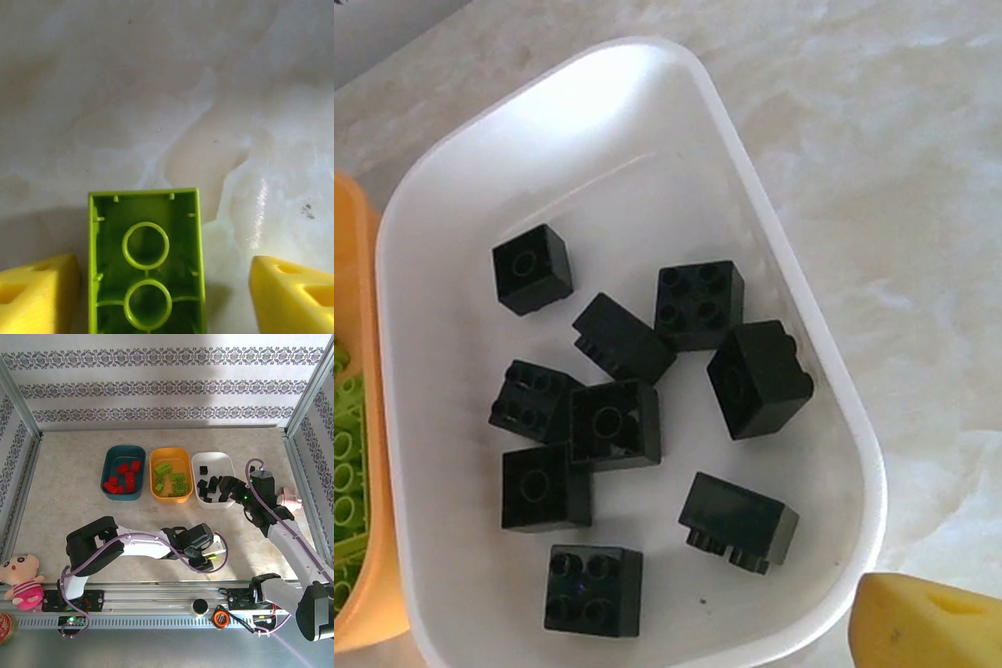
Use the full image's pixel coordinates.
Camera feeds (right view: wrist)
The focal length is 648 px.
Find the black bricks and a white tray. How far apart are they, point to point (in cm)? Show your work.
Black bricks: pixel (614, 420), depth ≈ 25.6 cm
White tray: pixel (614, 160), depth ≈ 31.8 cm
Gap across the image ≈ 12.3 cm
Depth gap = 31.8 − 25.6 = 6.2 cm
Straight-line distance = √(gap across the image² + depth gap²) = √(12.3² + 6.2²) = 13.8 cm
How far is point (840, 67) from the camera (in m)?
0.290
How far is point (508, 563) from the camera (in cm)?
27.2
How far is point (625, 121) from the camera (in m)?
0.298
